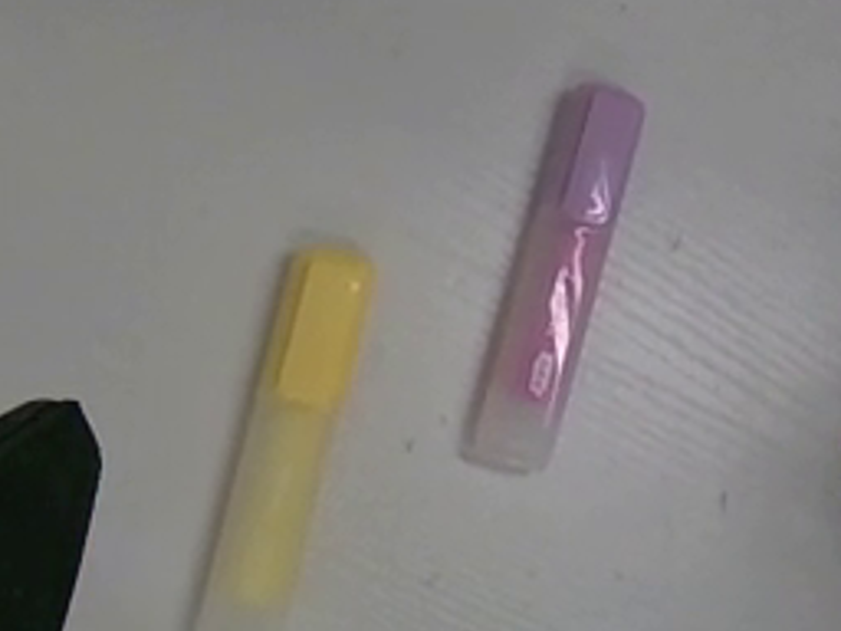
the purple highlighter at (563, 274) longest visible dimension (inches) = 4.6
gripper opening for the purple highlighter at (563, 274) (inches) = 1.0
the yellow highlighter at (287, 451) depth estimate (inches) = 13.9
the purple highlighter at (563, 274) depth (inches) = 14.8
